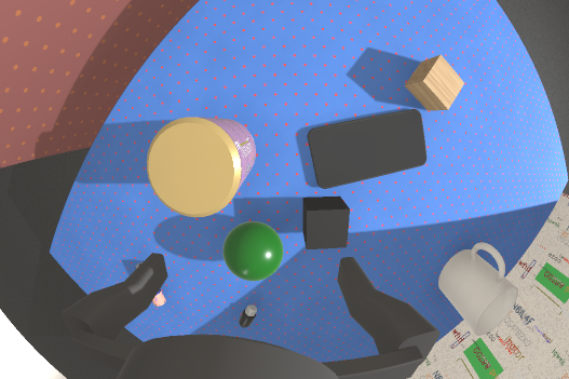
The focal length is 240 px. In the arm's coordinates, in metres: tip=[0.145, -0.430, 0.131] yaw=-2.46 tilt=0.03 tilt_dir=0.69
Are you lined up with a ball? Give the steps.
Ball: at (253, 251)
Where the gripper would land: (268, 181)
Error right in the image ≈ -0.012 m
Error up in the image ≈ -0.055 m
Image right, in the arm's axes = (cos(yaw), sin(yaw)) = (cos(-2.46), sin(-2.46)) = (-0.777, -0.630)
Image up, in the arm's axes = (-sin(yaw), cos(yaw)) = (0.630, -0.777)
Move = error right * image right + error up * image up = -0.012 * (-0.777, -0.630) + (-0.055) * (0.630, -0.777) = (-0.025, 0.050) m
Target = tip + move = (0.145, -0.430) + (-0.025, 0.050) = (0.120, -0.380) m
Length of the move = sqrt((-0.025)^2 + 0.050^2) = 0.056 m
Lined up (within 0.02 m)? 0.056 >= 0.02, so no
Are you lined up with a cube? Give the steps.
Cube: at (325, 222)
Where the gripper would land: (268, 181)
Error right in the image ≈ 0.059 m
Error up in the image ≈ -0.032 m
Image right, in the arm's axes = (cos(yaw), sin(yaw)) = (cos(-2.46), sin(-2.46)) = (-0.777, -0.630)
Image up, in the arm's axes = (-sin(yaw), cos(yaw)) = (0.630, -0.777)
Move = error right * image right + error up * image up = 0.059 * (-0.777, -0.630) + (-0.032) * (0.630, -0.777) = (-0.066, -0.012) m
Target = tip + move = (0.145, -0.430) + (-0.066, -0.012) = (0.079, -0.442) m
Length of the move = sqrt((-0.066)^2 + (-0.012)^2) = 0.067 m
Lined up (within 0.02 m)? 0.067 >= 0.02, so no
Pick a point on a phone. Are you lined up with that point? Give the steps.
Phone: at (367, 148)
Where the gripper would land: (268, 181)
Error right in the image ≈ 0.110 m
Error up in the image ≈ 0.039 m
Image right, in the arm's axes = (cos(yaw), sin(yaw)) = (cos(-2.46), sin(-2.46)) = (-0.777, -0.630)
Image up, in the arm's axes = (-sin(yaw), cos(yaw)) = (0.630, -0.777)
Move = error right * image right + error up * image up = 0.110 * (-0.777, -0.630) + 0.039 * (0.630, -0.777) = (-0.061, -0.100) m
Target = tip + move = (0.145, -0.430) + (-0.061, -0.100) = (0.084, -0.530) m
Length of the move = sqrt((-0.061)^2 + (-0.100)^2) = 0.117 m
Lined up (within 0.02 m)? 0.117 >= 0.02, so no
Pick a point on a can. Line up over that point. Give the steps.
Can: at (200, 163)
Where the gripper would land: (268, 181)
Error right in the image ≈ -0.041 m
Error up in the image ≈ 0.038 m
Image right, in the arm's axes = (cos(yaw), sin(yaw)) = (cos(-2.46), sin(-2.46)) = (-0.777, -0.630)
Image up, in the arm's axes = (-sin(yaw), cos(yaw)) = (0.630, -0.777)
Move = error right * image right + error up * image up = -0.041 * (-0.777, -0.630) + 0.038 * (0.630, -0.777) = (0.056, -0.004) m
Target = tip + move = (0.145, -0.430) + (0.056, -0.004) = (0.201, -0.434) m
Length of the move = sqrt(0.056^2 + (-0.004)^2) = 0.056 m
Lined up before the move (within 0.02 m)? 0.056 >= 0.02, so no
